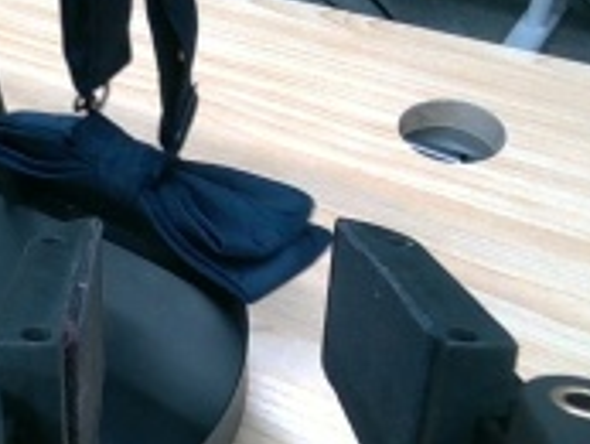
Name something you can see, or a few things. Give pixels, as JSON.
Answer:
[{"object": "bow tie", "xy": [168, 196]}]

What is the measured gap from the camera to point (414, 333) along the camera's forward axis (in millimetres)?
81

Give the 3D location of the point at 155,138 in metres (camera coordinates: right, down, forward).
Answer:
(-0.070, -0.042, 0.366)

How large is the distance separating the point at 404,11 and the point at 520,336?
1.446 meters

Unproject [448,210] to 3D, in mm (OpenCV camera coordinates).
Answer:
(64, -5, 340)

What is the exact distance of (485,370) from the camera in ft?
0.252

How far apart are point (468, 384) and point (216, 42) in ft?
1.237

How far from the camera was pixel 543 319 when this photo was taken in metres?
0.301

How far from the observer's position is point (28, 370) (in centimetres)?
6.8

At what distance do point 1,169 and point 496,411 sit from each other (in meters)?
0.282

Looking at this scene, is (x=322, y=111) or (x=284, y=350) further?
(x=322, y=111)

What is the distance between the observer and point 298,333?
28.8cm

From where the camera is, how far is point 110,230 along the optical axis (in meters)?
0.313

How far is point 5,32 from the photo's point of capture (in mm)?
435

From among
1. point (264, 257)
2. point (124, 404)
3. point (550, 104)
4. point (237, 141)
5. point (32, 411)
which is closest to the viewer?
point (32, 411)

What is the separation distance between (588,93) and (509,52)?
0.048 metres

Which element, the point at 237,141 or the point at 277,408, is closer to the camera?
the point at 277,408

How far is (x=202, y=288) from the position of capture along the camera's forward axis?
29.3cm
